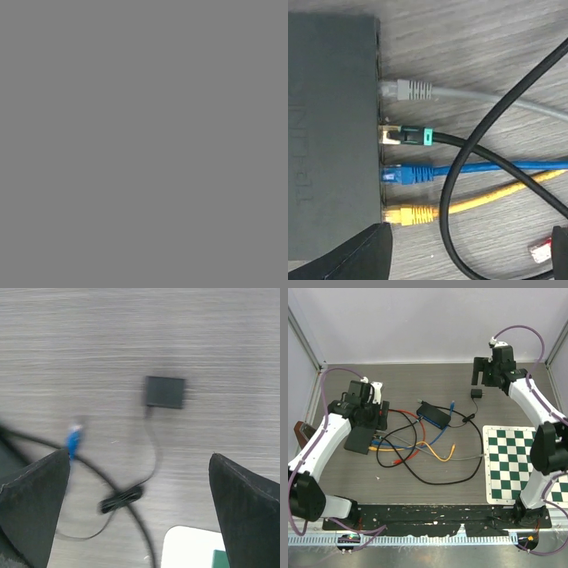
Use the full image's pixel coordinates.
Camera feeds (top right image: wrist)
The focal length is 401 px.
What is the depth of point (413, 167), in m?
0.271
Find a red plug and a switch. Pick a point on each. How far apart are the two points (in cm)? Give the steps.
Red plug: at (539, 252), depth ≈ 30.3 cm
Switch: at (293, 134), depth ≈ 24.9 cm
Offset in the image plane ≈ 18.2 cm
Depth offset = 30.3 − 24.9 = 5.4 cm
Straight-line distance = √(offset in the image plane² + depth offset²) = √(18.2² + 5.4²) = 19.0 cm
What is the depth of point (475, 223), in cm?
30.2
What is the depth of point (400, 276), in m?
0.309
